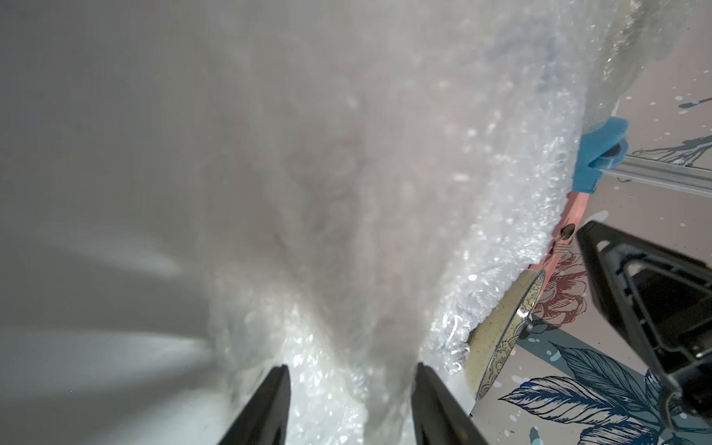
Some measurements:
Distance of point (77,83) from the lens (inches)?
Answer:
Around 1.8 in.
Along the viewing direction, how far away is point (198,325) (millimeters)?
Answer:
Around 78 mm.
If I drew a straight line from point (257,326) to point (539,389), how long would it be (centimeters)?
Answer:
Around 84.4 cm.
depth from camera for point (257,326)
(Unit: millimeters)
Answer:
Around 94 mm.
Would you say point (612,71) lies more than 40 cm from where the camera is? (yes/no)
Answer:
No.
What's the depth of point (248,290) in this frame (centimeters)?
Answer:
Around 8.7 cm.
